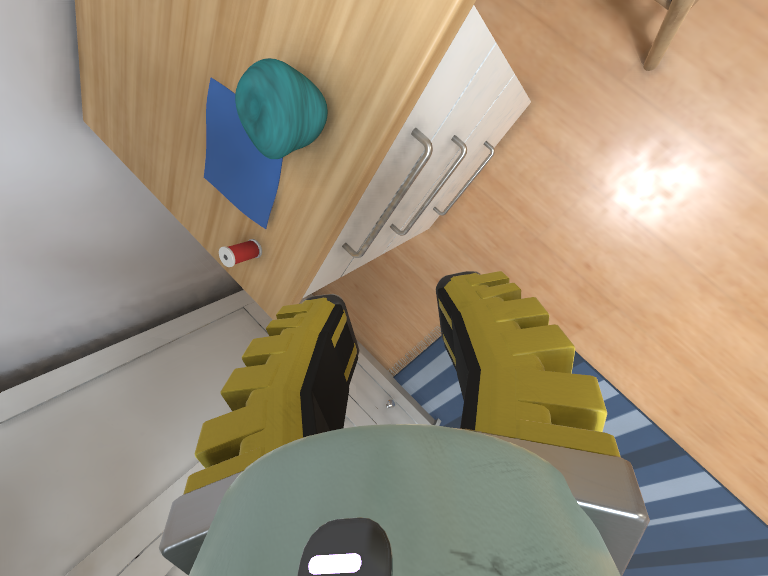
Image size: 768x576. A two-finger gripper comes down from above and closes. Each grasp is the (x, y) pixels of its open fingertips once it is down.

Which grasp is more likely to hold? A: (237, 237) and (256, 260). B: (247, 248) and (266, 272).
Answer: A

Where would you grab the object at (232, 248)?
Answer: [[239, 234], [252, 267]]

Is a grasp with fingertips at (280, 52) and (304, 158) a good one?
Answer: Yes

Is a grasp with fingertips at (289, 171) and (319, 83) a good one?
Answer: No

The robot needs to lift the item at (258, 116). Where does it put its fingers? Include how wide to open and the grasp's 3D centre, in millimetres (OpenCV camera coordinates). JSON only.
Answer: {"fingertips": [[283, 54], [285, 163]], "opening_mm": 90, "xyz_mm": [-95, -166, 287]}

